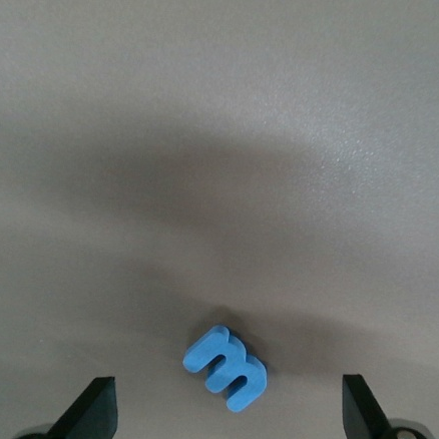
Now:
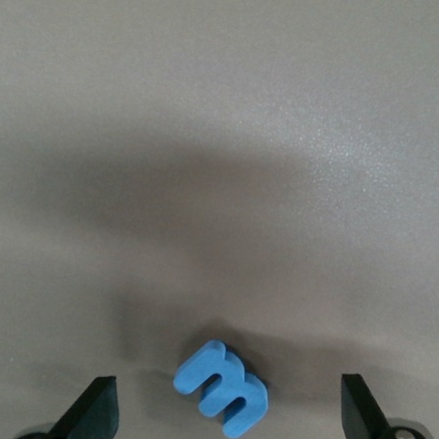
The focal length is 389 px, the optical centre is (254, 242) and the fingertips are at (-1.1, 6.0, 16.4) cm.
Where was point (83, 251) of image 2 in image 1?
[100, 237]
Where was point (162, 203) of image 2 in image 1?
[173, 194]
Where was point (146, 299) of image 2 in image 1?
[158, 284]
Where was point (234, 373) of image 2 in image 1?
[236, 354]
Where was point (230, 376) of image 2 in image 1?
[233, 357]
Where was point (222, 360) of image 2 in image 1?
[226, 342]
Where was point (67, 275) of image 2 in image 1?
[87, 259]
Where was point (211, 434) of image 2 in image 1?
[217, 407]
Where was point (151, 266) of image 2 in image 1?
[162, 253]
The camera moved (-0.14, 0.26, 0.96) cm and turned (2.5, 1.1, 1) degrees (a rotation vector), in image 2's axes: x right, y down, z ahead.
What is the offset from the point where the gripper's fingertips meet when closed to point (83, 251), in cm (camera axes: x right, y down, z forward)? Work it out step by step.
Match in image 1: (100, 237)
Lens distortion: small
Without the rotation = (100, 237) rotated by (-2.5, -1.1, -1) degrees = (91, 257)
Shift in x = 91 - 83 = 8 px, too small to triangulate
Depth: about 14.6 cm
Right of the camera = (x - centre x) * depth / focal length = (83 - 254) * 14.6 / 389 = -6.4 cm
Down from the camera = (y - centre y) * depth / focal length = (251 - 242) * 14.6 / 389 = 0.3 cm
From the fingertips = (right, down, depth) - fingertips = (-6.4, 0.3, 14.6) - (-1.1, 6.0, 16.4) = (-5.3, -5.7, -1.8) cm
Between the fingers? no
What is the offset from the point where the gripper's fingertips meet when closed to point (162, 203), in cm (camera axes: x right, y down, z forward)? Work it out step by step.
Match in image 1: (173, 194)
Lens distortion: small
Without the rotation = (173, 194) rotated by (-2.5, -1.1, -1) degrees = (165, 212)
Shift in y = 212 - 203 = 9 px, too small to triangulate
Depth: about 14.4 cm
Right of the camera = (x - centre x) * depth / focal length = (162 - 254) * 14.4 / 389 = -3.4 cm
Down from the camera = (y - centre y) * depth / focal length = (203 - 242) * 14.4 / 389 = -1.4 cm
From the fingertips = (right, down, depth) - fingertips = (-3.4, -1.4, 14.4) - (-1.1, 6.0, 16.4) = (-2.3, -7.4, -2.0) cm
Between the fingers? no
